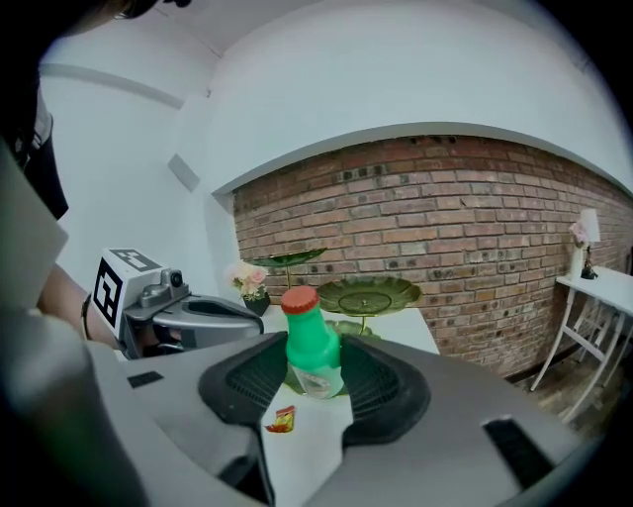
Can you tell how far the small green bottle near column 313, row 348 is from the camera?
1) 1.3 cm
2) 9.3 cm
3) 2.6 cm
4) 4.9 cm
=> 2
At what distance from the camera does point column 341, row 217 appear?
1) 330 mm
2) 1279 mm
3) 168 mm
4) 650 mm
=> 4
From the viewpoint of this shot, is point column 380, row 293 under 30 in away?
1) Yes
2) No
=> 1
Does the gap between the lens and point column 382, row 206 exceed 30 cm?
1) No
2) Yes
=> 2
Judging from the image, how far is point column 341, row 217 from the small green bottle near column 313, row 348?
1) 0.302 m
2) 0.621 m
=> 2
